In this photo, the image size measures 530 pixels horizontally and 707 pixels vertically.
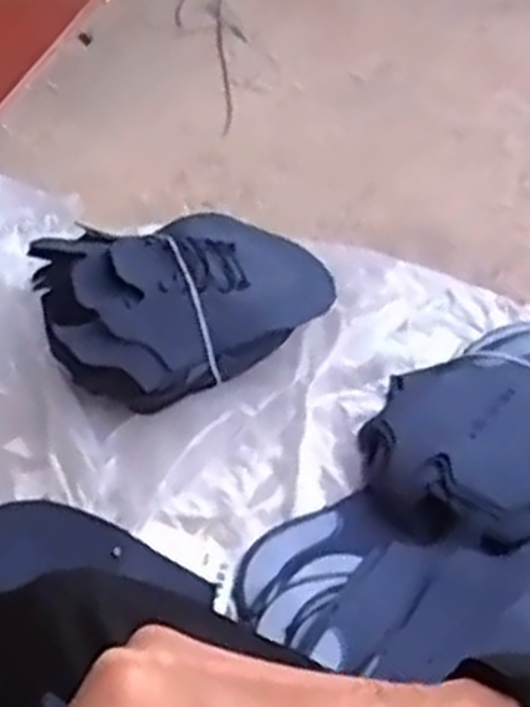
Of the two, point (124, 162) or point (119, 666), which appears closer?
point (119, 666)

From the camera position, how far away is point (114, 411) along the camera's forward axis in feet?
3.033

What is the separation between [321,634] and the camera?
0.798 m

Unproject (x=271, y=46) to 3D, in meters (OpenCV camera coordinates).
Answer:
(0.008, -0.402, 1.343)

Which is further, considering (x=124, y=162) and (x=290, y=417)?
(x=124, y=162)

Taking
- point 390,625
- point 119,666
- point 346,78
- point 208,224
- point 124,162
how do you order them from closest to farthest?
point 119,666 < point 390,625 < point 208,224 < point 124,162 < point 346,78

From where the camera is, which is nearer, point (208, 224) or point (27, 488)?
point (27, 488)

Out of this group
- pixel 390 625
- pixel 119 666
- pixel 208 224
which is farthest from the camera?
pixel 208 224

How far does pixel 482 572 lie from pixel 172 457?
0.899 ft

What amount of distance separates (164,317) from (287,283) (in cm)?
13.6

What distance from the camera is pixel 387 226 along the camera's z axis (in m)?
1.144

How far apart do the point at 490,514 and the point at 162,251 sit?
36.6 centimetres

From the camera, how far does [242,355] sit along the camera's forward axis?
951mm

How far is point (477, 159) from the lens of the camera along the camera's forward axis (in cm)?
124.2

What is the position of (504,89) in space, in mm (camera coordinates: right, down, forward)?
(299, -334, 1326)

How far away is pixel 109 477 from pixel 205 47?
0.673 metres

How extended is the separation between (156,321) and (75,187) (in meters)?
0.325

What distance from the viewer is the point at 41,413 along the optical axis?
0.919 m

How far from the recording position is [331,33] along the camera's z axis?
1.358 metres

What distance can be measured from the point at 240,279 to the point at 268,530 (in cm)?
22.9

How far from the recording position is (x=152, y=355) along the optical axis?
89.8 cm

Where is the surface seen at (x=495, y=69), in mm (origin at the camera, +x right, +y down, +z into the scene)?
(294, -366, 1350)

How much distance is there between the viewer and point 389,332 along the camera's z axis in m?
1.023
